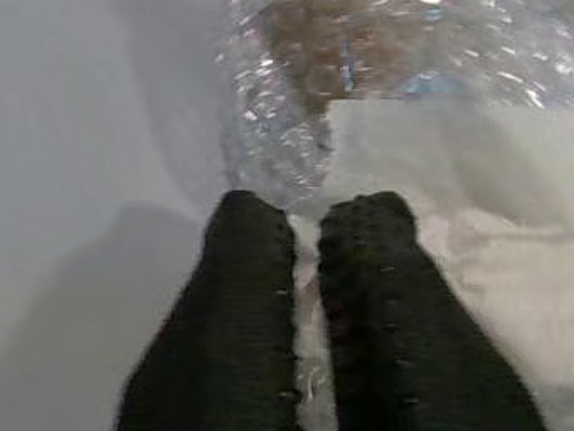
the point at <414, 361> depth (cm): 6.6
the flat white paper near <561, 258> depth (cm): 11.3
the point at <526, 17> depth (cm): 14.0
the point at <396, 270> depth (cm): 7.4
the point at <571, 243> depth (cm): 11.4
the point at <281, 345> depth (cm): 7.4
